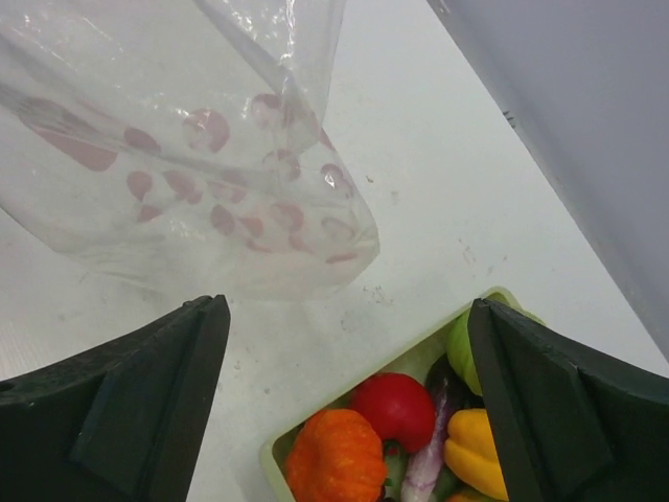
Operator: To make more packing room between the gripper and the yellow pepper at (468,454), which direction should the yellow pepper at (468,454) be pushed, as seen from the camera, left or right?
Robot: right
Operator: Suppose the yellow pepper at (468,454) stays put and the gripper edges right from the camera's view. Does the gap between them shrink?
Robot: yes
